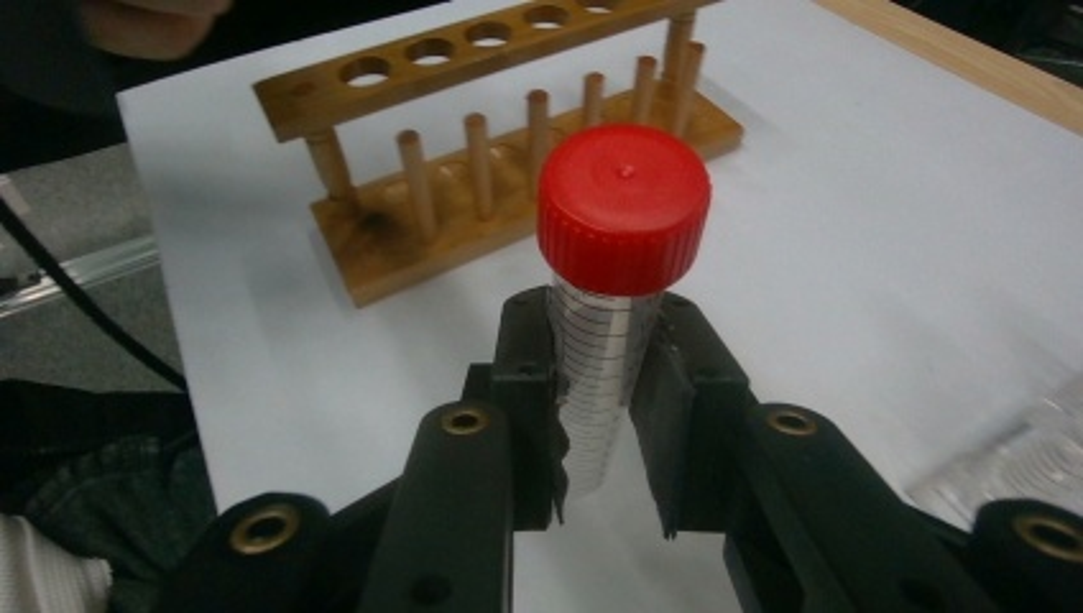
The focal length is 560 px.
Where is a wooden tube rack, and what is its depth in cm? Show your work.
Position in the image: (407, 223)
Endpoints: (324, 188), (691, 32)
Size in pixels = sqrt((691 - 324)^2 + (188 - 32)^2) = 399 px
Physical size: about 21.3 cm
Depth = focal length * physical size / size in pixels = 560 * 21.3 / 399 = 29.9 cm
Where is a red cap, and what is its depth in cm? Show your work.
Position in the image: (627, 182)
Endpoints: (624, 126), (624, 295)
Size in pixels = 295 - 126 = 169 px
Physical size: about 2.1 cm
Depth = focal length * physical size / size in pixels = 560 * 2.1 / 169 = 7.0 cm
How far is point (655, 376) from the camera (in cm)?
8.7
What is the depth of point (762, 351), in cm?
24.9
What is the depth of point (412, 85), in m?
0.231
